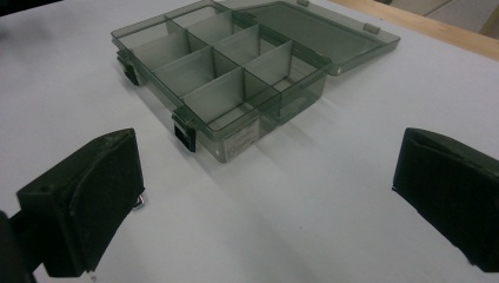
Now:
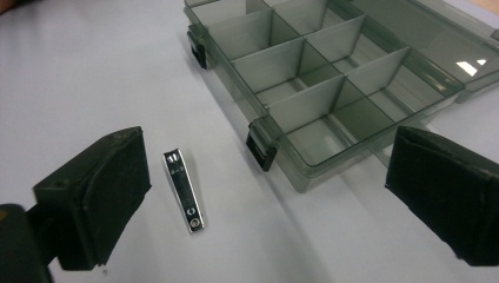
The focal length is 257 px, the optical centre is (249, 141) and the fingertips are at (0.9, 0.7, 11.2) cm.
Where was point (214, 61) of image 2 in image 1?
[145, 78]
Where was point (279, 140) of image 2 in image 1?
[194, 121]
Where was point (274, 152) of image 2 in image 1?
[193, 132]
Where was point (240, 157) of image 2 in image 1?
[172, 147]
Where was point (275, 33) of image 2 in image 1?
[193, 48]
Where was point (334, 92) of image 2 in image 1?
[240, 82]
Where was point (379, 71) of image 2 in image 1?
[275, 62]
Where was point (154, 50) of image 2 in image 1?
[92, 78]
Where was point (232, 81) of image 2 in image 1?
[156, 87]
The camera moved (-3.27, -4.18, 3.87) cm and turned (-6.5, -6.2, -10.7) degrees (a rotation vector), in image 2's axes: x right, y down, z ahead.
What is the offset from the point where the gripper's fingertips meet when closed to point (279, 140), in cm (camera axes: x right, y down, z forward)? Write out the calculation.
In image 1: (194, 121)
Lens distortion: small
Corrected for the turn = (194, 121) rotated by (6.5, 6.2, 10.7) degrees = (229, 85)
Parallax in y = 85 - 140 = -55 px
Pixels from centre = 85 - 141 = -56 px
Depth = (focal length * move down - pixels from centre * move ahead) / parallax = (257 * (-4.18) - (-56) * 3.87) / (-55) = (-1074.26 - (-216.72)) / (-55) = -857.54 / (-55) = 15.6 cm
Right of the camera = (x - centre x) * depth / focal length = (279 - 249) * 15.6 / 257 = 1.8 cm
Down from the camera = (y - centre y) * depth / focal length = (140 - 141) * 15.6 / 257 = -0.1 cm
Offset = (right, down, depth) - fingertips = (1.8, -0.1, 15.6) - (0.9, 0.7, 11.2) = (0.9, -0.8, 4.4) cm
Between the fingers? no
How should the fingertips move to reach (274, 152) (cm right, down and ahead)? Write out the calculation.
In image 1: (193, 132)
Lens distortion: small
Corrected for the turn = (193, 132) rotated by (6.5, 6.2, 10.7) degrees = (226, 95)
Parallax in y = 95 - 152 = -57 px
Pixels from centre = 95 - 141 = -46 px
Depth = (focal length * move down - pixels from centre * move ahead) / parallax = (257 * (-4.18) - (-46) * 3.87) / (-57) = (-1074.26 - (-178.02)) / (-57) = -896.24 / (-57) = 15.7 cm
Right of the camera = (x - centre x) * depth / focal length = (274 - 249) * 15.7 / 257 = 1.5 cm
Down from the camera = (y - centre y) * depth / focal length = (152 - 141) * 15.7 / 257 = 0.7 cm
Offset = (right, down, depth) - fingertips = (1.5, 0.7, 15.7) - (0.9, 0.7, 11.2) = (0.6, 0.0, 4.5) cm
Between the fingers? no
